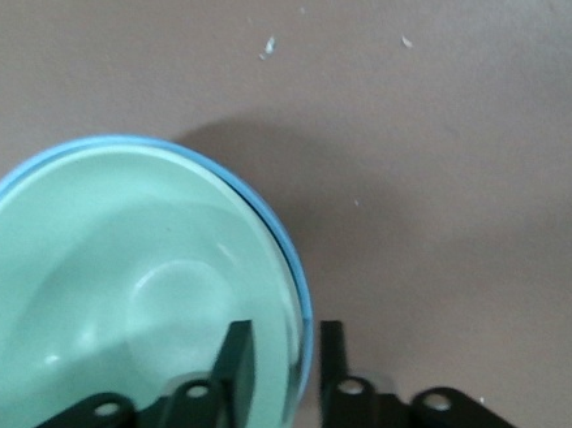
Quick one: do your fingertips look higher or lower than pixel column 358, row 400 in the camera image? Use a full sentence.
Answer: In the camera image, the fingertips appear higher than pixel column 358, row 400.
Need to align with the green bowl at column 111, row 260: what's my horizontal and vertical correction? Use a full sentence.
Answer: To aim the arm at the green bowl, jog it 0.071 meters to the left and 0.018 meters up.
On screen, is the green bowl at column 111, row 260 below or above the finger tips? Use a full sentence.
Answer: The green bowl at column 111, row 260 appears above the finger tips in the picture.
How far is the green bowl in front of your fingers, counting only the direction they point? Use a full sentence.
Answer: Along where the gripper points, the separation between its tips and the green bowl is 0.037 meters.
